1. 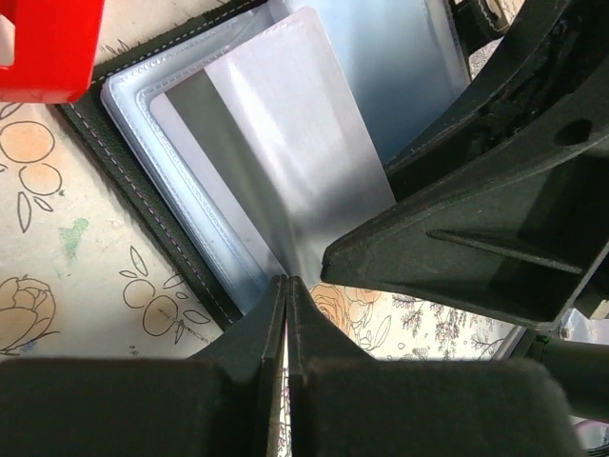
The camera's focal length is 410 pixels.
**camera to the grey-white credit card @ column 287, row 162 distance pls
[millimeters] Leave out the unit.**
129

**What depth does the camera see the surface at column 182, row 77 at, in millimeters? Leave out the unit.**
119

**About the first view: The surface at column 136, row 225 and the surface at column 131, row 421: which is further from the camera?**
surface at column 136, row 225

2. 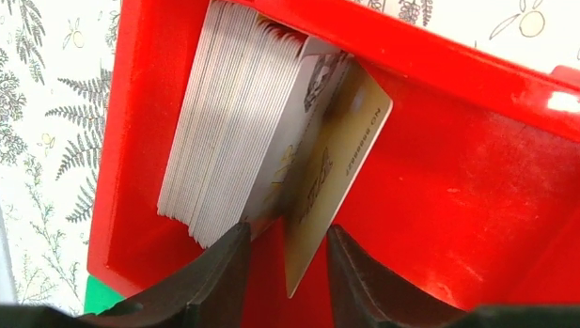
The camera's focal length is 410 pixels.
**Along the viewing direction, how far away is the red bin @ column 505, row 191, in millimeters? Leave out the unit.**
159

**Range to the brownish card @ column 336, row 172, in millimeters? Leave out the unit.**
136

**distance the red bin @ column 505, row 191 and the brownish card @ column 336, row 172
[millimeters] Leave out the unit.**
75

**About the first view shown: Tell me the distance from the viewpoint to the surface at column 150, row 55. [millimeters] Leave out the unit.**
125

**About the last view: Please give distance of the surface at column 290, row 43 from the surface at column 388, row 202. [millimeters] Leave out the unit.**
90

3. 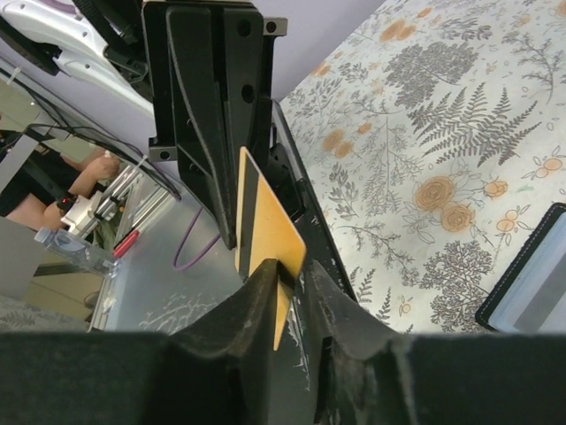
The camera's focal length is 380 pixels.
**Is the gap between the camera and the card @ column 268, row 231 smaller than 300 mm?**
yes

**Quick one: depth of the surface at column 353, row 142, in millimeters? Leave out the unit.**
508

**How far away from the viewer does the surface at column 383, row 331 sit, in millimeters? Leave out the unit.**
76

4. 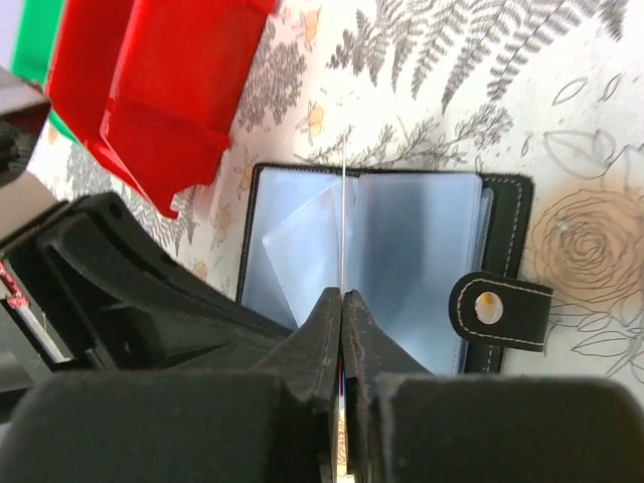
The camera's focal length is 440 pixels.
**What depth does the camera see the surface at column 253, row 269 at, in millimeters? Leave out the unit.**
249

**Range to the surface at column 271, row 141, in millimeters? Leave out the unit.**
265

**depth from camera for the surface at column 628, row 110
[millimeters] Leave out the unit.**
140

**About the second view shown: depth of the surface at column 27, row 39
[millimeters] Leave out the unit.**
235

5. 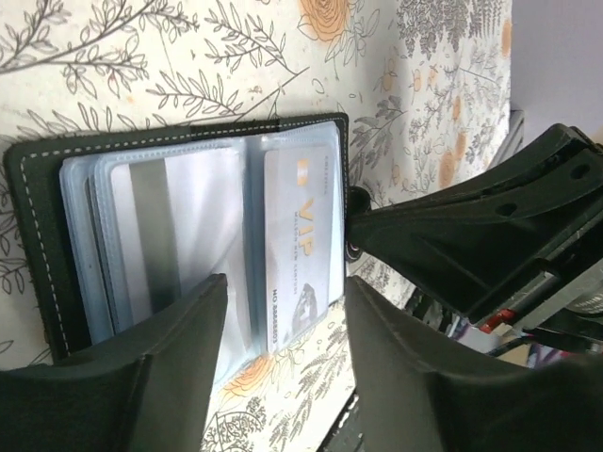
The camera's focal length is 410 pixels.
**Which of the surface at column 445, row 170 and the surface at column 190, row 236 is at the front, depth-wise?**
surface at column 190, row 236

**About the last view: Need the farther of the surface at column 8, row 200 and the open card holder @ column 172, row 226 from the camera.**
open card holder @ column 172, row 226

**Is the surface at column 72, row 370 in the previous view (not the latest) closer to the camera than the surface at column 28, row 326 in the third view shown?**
yes

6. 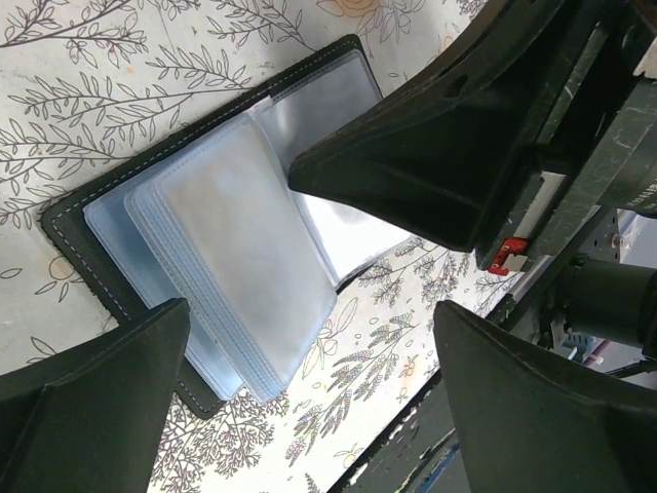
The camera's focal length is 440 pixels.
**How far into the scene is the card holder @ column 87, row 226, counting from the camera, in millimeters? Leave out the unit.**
148

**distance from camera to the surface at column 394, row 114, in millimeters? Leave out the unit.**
157

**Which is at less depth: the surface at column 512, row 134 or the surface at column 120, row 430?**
surface at column 120, row 430

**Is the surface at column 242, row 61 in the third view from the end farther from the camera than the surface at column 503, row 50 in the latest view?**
yes

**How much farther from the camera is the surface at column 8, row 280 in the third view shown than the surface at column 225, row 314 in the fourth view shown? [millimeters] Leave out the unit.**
1866

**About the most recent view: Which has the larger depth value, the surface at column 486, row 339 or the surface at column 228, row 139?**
surface at column 228, row 139

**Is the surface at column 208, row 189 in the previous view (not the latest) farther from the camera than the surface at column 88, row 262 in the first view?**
yes

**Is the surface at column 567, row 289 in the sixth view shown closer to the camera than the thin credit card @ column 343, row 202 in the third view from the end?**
no

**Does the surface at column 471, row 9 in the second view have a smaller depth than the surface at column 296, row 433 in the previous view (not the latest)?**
yes

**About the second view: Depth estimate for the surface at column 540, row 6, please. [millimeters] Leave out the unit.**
139

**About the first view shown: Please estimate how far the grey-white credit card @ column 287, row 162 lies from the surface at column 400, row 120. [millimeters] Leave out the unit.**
86

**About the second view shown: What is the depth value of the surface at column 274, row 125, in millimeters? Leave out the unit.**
132

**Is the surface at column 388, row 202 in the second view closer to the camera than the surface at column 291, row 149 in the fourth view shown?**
yes

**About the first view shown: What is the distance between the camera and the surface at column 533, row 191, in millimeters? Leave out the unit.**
127

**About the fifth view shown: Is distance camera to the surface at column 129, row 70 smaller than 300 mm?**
yes

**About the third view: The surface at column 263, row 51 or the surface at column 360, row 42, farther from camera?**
surface at column 360, row 42

